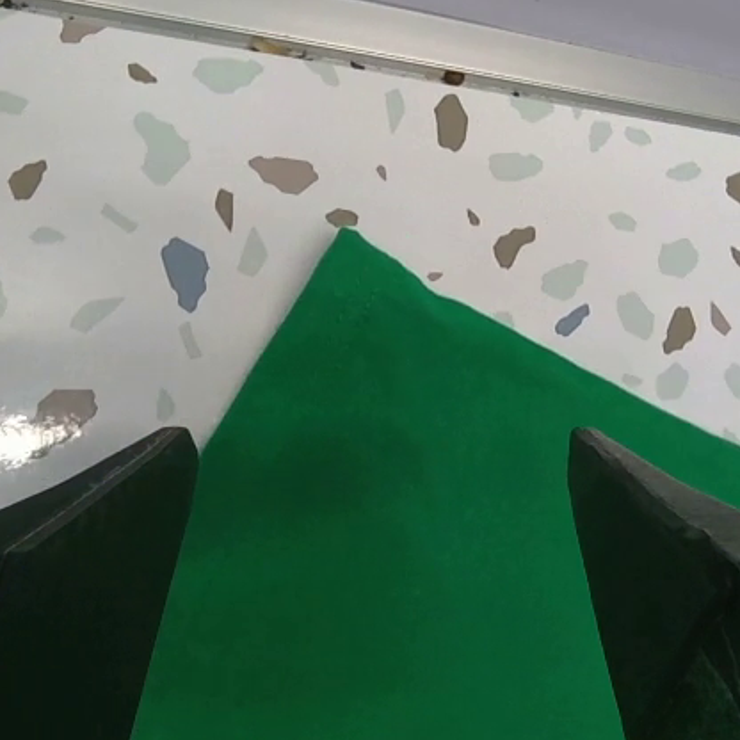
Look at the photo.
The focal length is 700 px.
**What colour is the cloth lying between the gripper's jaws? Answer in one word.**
Green

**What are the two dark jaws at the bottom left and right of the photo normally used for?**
They are normally used for gripping and picking up objects.

**How far forward of the tool tip is the metal rail at [548, 57], along the tool axis, in mm? Just the number.**
167

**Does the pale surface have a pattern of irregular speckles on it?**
Yes, it is covered in irregular chip-shaped speckles.

